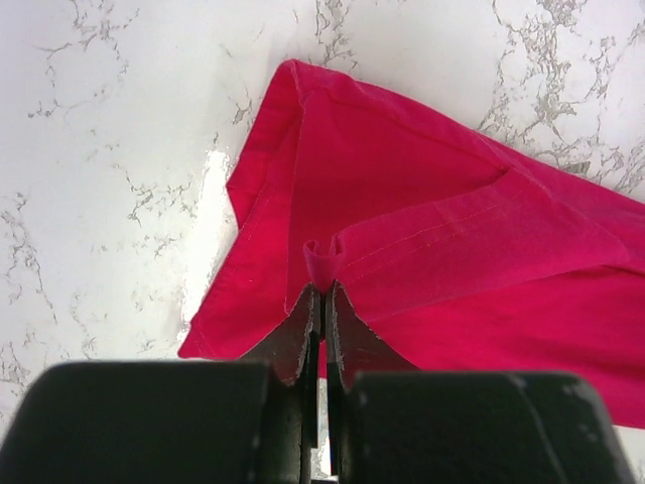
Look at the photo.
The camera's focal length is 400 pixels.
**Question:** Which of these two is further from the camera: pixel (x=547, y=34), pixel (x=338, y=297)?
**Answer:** Pixel (x=547, y=34)

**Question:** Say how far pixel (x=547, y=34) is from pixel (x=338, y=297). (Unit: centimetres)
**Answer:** 27.3 centimeters

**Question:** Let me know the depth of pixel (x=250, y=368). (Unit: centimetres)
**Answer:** 3.5 centimeters

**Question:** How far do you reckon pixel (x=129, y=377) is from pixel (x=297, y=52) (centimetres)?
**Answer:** 26.4 centimeters

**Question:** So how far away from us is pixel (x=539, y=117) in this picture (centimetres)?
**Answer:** 29.0 centimeters

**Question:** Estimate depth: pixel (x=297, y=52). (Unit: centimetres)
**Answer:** 25.9 centimeters

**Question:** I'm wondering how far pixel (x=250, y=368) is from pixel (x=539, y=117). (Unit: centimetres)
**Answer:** 32.1 centimeters

